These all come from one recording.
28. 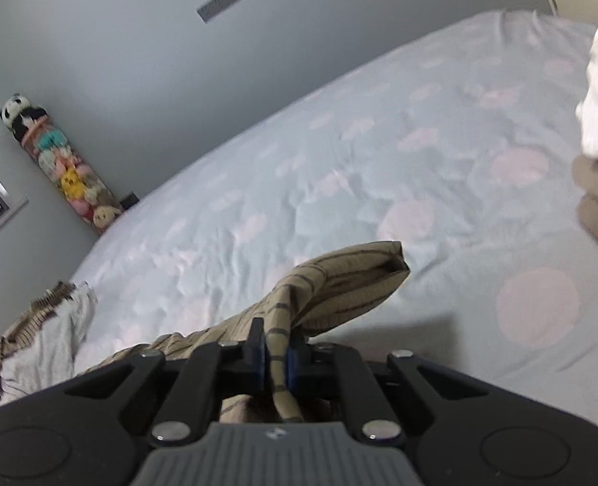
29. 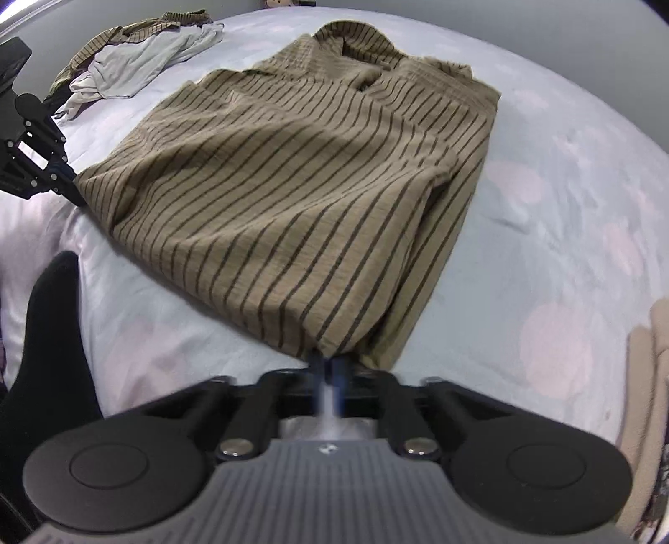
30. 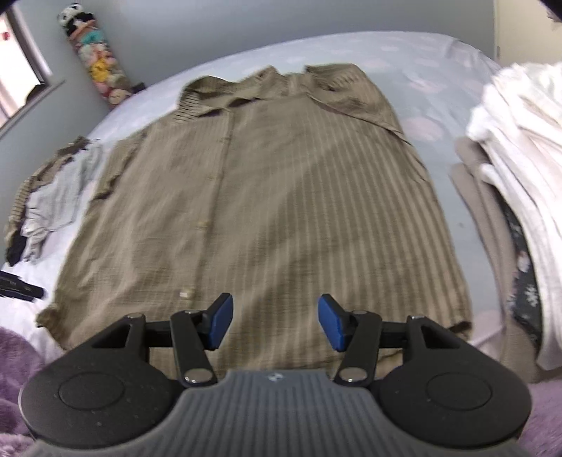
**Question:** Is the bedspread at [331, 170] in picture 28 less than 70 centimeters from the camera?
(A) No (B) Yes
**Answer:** B

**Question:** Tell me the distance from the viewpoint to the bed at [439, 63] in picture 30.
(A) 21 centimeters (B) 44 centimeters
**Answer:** B

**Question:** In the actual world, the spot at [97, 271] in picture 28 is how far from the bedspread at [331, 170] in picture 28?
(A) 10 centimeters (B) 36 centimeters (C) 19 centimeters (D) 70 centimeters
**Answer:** D

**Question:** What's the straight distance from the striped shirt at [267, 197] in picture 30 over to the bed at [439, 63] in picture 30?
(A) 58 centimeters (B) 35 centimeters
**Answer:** A

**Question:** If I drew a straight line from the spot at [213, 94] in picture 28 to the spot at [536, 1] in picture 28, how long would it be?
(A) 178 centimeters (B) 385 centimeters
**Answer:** A

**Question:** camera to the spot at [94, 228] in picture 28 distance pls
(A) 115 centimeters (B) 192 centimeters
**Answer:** B

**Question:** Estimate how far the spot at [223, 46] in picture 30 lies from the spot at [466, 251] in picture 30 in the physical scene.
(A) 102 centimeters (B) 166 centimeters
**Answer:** B

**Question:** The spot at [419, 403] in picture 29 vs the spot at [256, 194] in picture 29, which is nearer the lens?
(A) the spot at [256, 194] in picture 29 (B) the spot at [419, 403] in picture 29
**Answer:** B

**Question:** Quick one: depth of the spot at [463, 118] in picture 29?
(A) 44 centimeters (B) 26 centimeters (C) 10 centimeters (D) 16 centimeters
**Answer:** B

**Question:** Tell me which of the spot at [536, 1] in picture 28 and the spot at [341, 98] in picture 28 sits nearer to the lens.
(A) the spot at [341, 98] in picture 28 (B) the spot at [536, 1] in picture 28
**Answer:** A

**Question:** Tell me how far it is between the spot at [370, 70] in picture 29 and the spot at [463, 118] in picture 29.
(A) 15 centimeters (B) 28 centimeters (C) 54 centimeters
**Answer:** A

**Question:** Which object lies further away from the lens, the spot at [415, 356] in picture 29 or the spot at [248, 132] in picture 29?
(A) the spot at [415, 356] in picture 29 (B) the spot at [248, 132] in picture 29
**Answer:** B

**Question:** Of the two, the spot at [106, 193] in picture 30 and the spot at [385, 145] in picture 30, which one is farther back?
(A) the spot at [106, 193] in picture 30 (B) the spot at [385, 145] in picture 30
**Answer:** A

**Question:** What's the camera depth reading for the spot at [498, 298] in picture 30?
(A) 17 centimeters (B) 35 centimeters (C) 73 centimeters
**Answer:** A

